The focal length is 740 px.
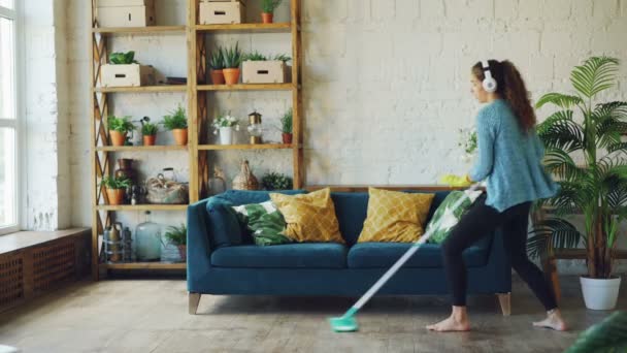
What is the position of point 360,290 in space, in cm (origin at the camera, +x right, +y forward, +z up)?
(28, 441, -68)

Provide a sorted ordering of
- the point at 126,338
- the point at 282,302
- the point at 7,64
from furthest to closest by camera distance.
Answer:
1. the point at 7,64
2. the point at 282,302
3. the point at 126,338

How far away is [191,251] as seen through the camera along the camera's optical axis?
451 cm

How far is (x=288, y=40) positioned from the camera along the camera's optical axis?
227 inches

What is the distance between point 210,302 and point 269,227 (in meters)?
0.68

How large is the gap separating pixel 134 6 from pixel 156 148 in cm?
110

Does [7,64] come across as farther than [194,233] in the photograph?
Yes

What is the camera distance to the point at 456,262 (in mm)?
3865

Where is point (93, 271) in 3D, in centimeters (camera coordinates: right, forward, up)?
(-172, 578, -74)

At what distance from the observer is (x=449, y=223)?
4520 mm

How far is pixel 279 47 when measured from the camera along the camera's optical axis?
578cm

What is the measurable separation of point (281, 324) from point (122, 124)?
92.7 inches

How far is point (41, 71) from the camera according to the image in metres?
5.82

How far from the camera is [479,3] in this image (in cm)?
556

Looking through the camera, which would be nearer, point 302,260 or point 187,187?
point 302,260

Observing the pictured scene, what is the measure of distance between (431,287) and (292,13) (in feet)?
7.70

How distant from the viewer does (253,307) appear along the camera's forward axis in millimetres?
4723

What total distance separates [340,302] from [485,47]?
2.24 m

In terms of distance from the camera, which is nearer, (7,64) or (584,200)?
(584,200)

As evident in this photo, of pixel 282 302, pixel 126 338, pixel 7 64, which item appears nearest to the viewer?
pixel 126 338

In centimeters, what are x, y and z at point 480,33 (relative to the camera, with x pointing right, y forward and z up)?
(125, 557, 107)

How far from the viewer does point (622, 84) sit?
548 centimetres

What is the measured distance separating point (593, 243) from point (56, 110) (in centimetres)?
406
